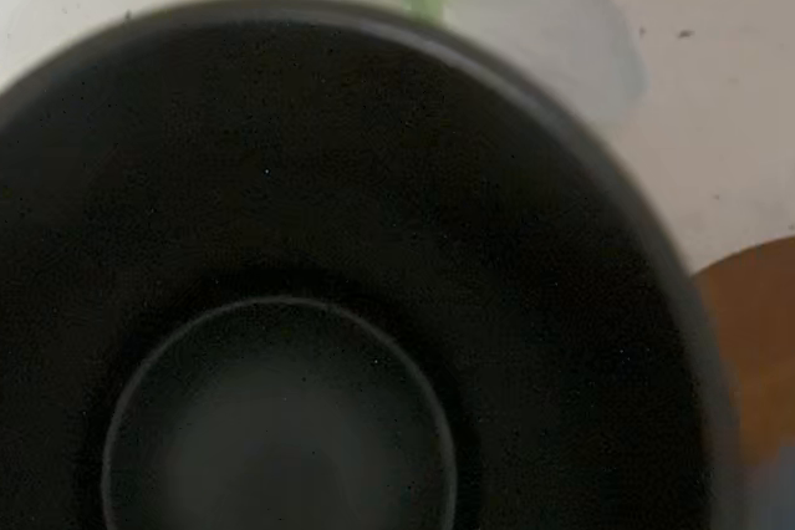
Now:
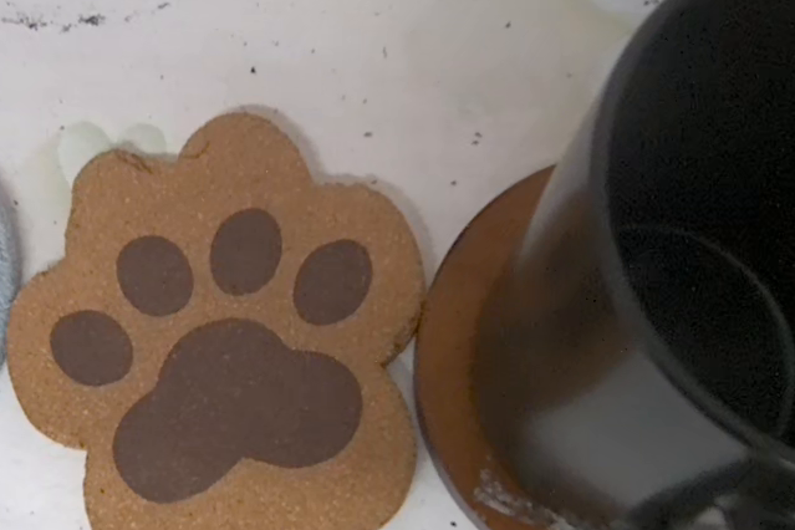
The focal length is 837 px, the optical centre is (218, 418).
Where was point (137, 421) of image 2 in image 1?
out of view
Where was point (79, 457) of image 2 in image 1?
out of view
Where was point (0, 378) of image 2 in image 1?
out of view
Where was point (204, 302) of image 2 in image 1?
out of view
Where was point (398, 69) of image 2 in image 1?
out of view
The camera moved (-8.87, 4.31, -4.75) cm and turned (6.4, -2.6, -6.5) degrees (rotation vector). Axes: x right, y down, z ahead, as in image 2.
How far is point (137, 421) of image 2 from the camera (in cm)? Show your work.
Match in image 1: out of view, so can't triangulate
Depth ≈ 23.1 cm
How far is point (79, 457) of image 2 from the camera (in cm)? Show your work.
Match in image 1: out of view, so can't triangulate
Depth ≈ 23.7 cm
